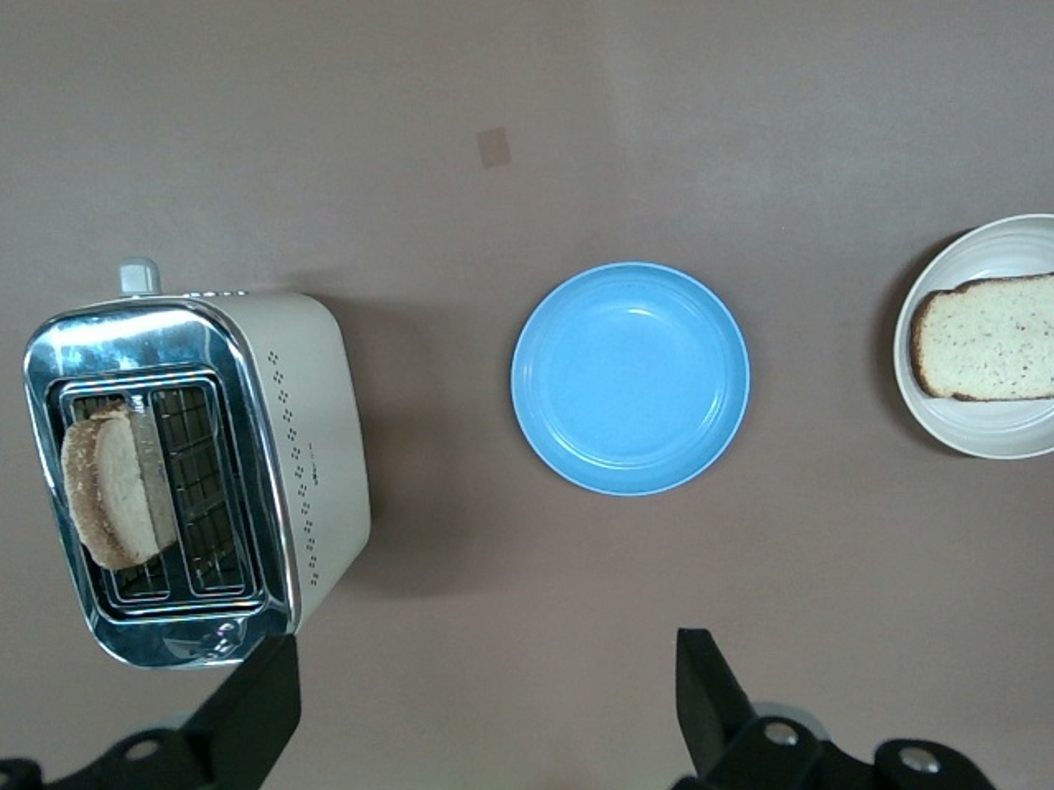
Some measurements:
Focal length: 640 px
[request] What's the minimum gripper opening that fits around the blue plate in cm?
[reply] 19.9 cm.
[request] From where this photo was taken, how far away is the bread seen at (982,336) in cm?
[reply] 51.8 cm.
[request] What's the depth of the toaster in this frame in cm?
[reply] 39.1 cm.
